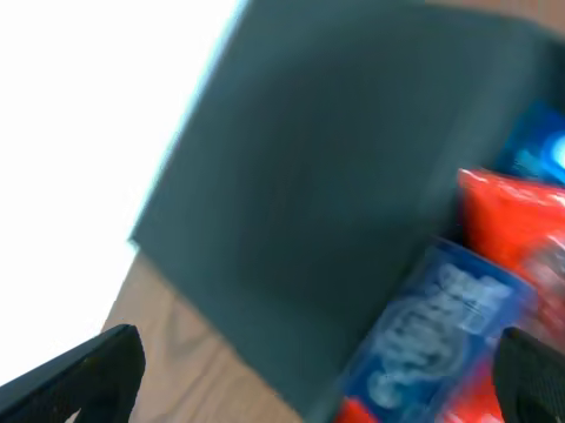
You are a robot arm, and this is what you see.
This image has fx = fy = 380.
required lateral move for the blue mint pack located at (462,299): right
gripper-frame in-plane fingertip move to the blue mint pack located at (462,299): right by 60 mm; down by 28 mm
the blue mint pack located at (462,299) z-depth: 155 mm
